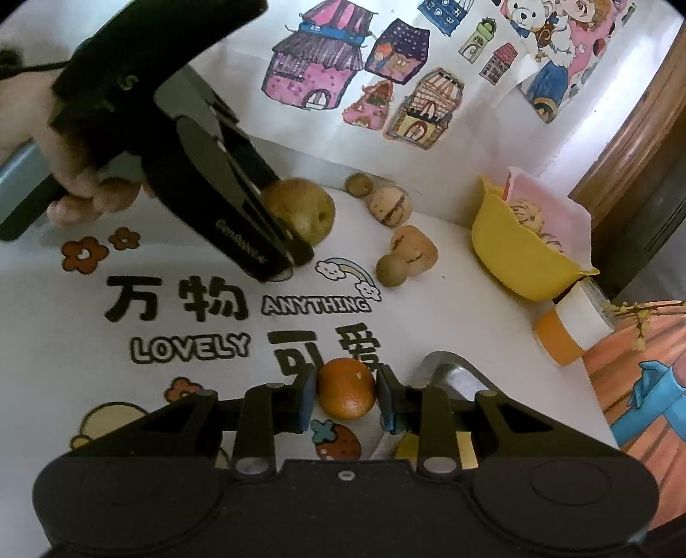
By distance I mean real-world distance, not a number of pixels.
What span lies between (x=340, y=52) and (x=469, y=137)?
0.714 ft

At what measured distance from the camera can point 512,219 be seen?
34.1 cm

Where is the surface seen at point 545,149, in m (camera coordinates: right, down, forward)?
(0.337, -0.248, 0.426)

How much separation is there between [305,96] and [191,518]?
293 mm

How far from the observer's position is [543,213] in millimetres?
358

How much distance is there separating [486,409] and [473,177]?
42.6 centimetres

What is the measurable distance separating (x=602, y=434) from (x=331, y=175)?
497 mm

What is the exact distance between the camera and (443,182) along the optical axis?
0.41 meters

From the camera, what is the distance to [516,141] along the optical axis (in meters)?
0.39

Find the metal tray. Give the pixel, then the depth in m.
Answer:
(450, 369), 0.225 m

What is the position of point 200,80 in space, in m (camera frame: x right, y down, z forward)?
(-0.091, -0.135, 0.151)

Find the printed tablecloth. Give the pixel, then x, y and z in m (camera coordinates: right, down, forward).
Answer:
(86, 309), at (-0.133, 0.007, 0.124)

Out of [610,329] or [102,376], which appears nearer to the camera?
[102,376]

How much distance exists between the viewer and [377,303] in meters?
0.25

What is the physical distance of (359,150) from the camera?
0.31m

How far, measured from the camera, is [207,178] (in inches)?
3.90

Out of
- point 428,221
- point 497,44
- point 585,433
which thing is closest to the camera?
point 497,44

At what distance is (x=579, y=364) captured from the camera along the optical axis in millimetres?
405

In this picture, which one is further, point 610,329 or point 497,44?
point 610,329
